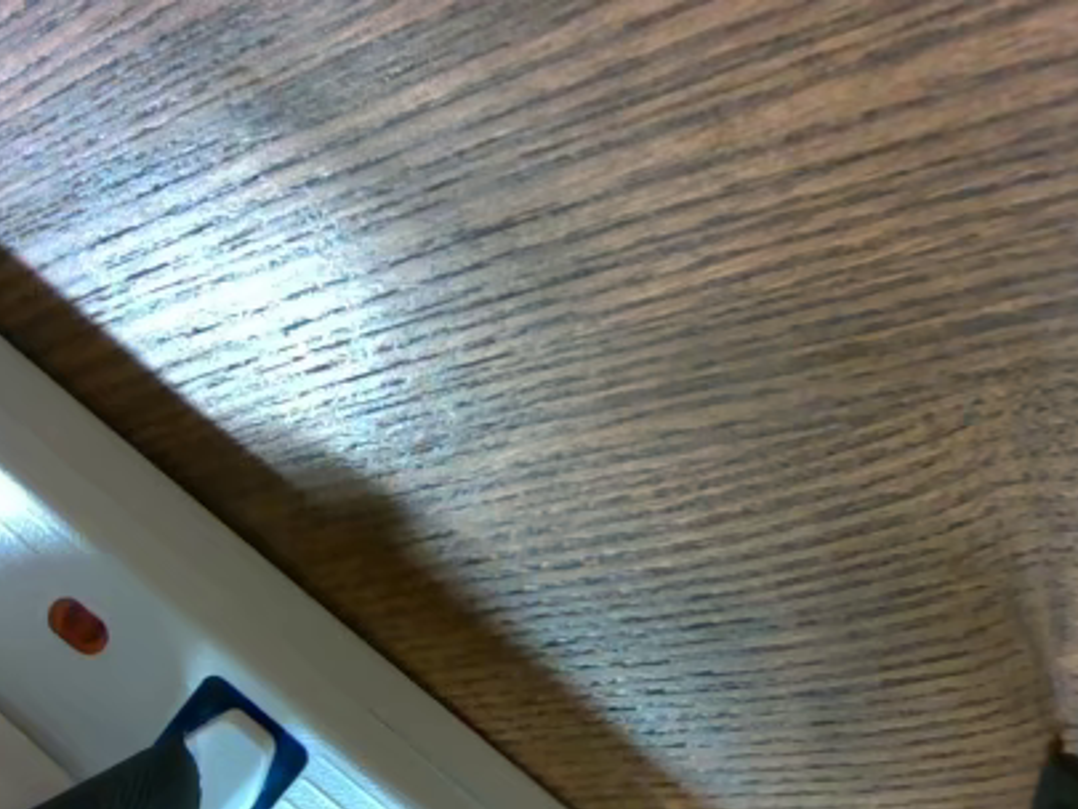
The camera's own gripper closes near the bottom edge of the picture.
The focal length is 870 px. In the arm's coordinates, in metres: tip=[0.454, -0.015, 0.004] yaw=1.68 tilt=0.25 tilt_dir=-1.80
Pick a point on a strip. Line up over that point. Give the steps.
Strip: pixel (14, 669)
Where the gripper would land: (642, 713)
Error right in the image ≈ -0.074 m
Error up in the image ≈ 0.007 m
Image right, in the arm's axes = (cos(yaw), sin(yaw)) = (cos(1.68), sin(1.68)) = (-0.109, 0.994)
Image up, in the arm's axes = (-sin(yaw), cos(yaw)) = (-0.994, -0.109)
Move = error right · image right + error up · image up = -0.074 · (-0.109, 0.994) + 0.007 · (-0.994, -0.109) = (0.001, -0.074) m
Goal = tip + move = (0.454, -0.015) + (0.001, -0.074) = (0.455, -0.089) m
Distance to move = √(0.001² + (-0.074)²) = 0.074 m
Already lined up (within 0.02 m)? 0.074 ≥ 0.02, so no
